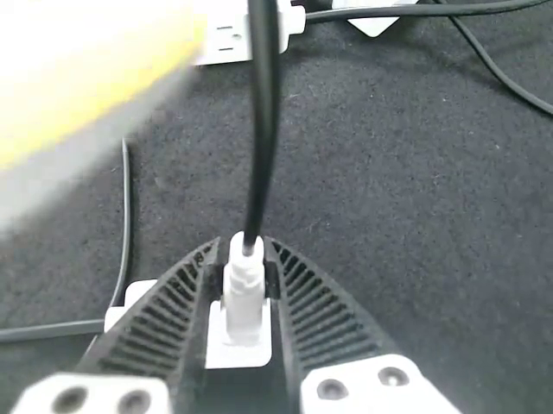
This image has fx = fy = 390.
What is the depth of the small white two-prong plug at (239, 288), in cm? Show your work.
Real span ≈ 1.2 cm
Endpoints: (223, 288), (264, 290)
Span in pixels = √((264 - 223)² + (290 - 288)²) = 41 px
Depth = focal length · real span / span in pixels = 390 · 1.2 / 41 = 11.4 cm
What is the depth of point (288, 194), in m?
0.17
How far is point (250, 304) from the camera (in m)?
0.12
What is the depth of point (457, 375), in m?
0.15
